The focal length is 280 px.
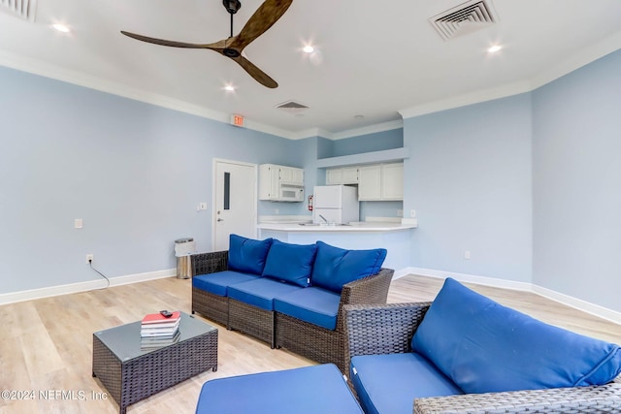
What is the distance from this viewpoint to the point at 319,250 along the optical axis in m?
2.60

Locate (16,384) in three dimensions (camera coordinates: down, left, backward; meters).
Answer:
(1.15, 1.90, -1.84)

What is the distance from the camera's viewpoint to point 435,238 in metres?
4.77

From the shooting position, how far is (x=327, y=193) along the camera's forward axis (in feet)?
19.2

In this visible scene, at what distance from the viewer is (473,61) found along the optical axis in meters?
3.47

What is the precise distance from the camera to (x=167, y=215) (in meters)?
4.64

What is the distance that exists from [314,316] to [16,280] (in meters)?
3.76

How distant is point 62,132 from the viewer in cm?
368

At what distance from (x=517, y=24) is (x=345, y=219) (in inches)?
153

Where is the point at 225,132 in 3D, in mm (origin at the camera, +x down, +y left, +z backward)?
(-1425, 1620, -5426)

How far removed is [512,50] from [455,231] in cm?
254

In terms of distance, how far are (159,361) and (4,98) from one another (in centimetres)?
380

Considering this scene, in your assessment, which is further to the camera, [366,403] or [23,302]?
[23,302]

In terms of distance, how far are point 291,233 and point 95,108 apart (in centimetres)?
323

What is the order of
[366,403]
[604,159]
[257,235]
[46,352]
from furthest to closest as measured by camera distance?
[257,235] → [604,159] → [46,352] → [366,403]

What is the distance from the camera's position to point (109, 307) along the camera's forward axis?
3.19 meters

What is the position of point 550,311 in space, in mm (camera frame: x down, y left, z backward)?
(1172, -2686, -3182)

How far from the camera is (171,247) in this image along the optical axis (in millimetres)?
4676

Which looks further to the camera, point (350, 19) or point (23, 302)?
point (23, 302)

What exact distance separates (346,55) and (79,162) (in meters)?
3.74

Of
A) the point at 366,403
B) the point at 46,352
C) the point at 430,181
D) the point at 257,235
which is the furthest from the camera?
the point at 257,235

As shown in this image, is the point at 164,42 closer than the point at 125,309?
Yes

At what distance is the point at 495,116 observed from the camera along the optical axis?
13.9 feet
